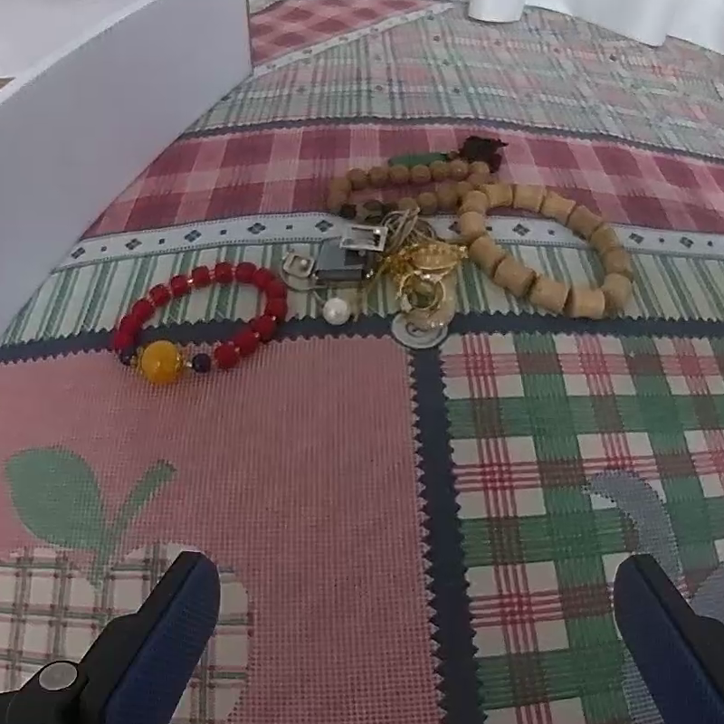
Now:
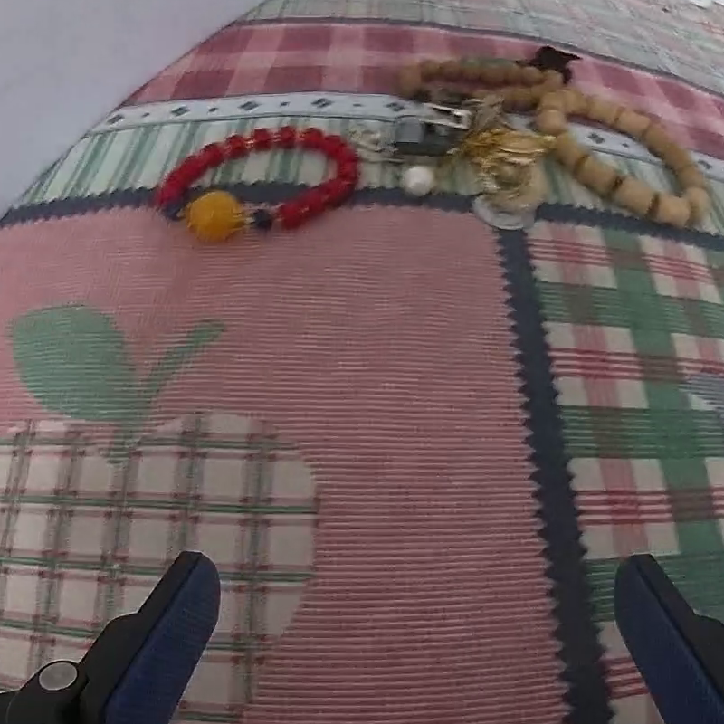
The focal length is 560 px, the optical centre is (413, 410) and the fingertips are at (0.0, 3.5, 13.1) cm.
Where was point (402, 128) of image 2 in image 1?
[325, 254]
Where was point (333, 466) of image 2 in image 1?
[263, 586]
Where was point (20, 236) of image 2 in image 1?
[4, 377]
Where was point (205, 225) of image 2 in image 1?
[153, 374]
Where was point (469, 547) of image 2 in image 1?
[374, 649]
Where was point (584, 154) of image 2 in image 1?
[499, 257]
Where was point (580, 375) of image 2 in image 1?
[482, 488]
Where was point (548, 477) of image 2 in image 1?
[444, 587]
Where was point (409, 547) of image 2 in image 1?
[325, 651]
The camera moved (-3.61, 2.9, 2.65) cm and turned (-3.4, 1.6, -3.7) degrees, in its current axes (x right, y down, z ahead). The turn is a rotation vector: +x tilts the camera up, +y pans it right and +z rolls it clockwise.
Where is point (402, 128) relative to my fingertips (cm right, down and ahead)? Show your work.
Same point in image 1: (325, 254)
Lens distortion: large, but it mostly cancels out here
Without the rotation = (325, 254) rotated by (3.4, -1.6, 3.7) degrees = (319, 211)
Parallax in x = 319 − 402 = -83 px
Pixels from centre = 319 − 413 = -94 px
Depth = (focal length × move right − pixels from centre × move ahead) ÷ parallax = (560 × (-3.61) − (-94) × 2.65) ÷ (-83) = (-2021.6 − (-249.1)) ÷ (-83) = -1772.5 ÷ (-83) = 21.4 cm
Right of the camera ≈ -0.5 cm
Down from the camera ≈ -11.9 cm
From the fingertips = (right, down, depth) − fingertips = (-0.5, -11.9, 21.4) − (0.0, 3.5, 13.1) = (-0.5, -15.4, 8.3) cm
Between the fingers? no
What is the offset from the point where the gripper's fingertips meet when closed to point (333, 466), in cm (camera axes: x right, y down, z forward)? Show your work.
Same point in image 1: (263, 586)
Lens distortion: too large to triangulate
Depth ≈ 14.8 cm
Right of the camera = (x − centre x) × depth ÷ focal length = (333 − 413) × 14.8 ÷ 560 = -2.1 cm
Down from the camera = (y − centre y) × depth ÷ focal length = (466 − 410) × 14.8 ÷ 560 = 1.5 cm
From the fingertips = (right, down, depth) − fingertips = (-2.1, 1.5, 14.8) − (0.0, 3.5, 13.1) = (-2.1, -2.0, 1.7) cm
Between the fingers? no
